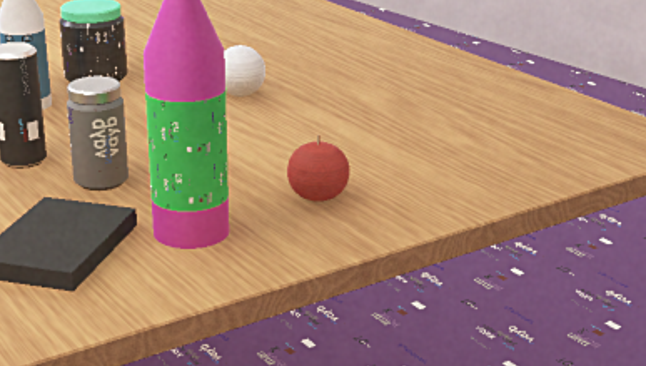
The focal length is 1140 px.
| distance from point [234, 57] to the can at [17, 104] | 0.33 metres. |
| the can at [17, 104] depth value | 1.25 metres. |
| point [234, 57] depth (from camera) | 1.48 metres. |
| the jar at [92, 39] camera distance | 1.52 metres. |
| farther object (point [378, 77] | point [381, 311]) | Point [381, 311]. |
